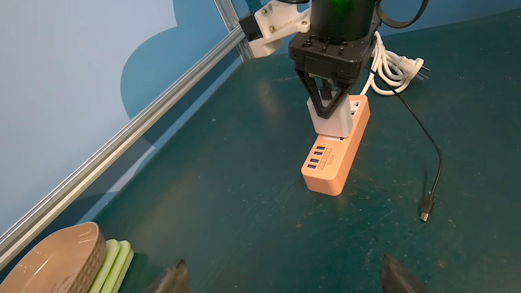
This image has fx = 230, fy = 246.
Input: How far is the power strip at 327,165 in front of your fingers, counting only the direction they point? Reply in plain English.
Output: Around 17.2 centimeters forward.
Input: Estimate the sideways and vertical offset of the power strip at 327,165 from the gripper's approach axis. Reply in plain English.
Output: The sideways and vertical offset from the gripper's axis to the power strip at 327,165 is 5.4 centimeters to the right and 8.0 centimeters down.
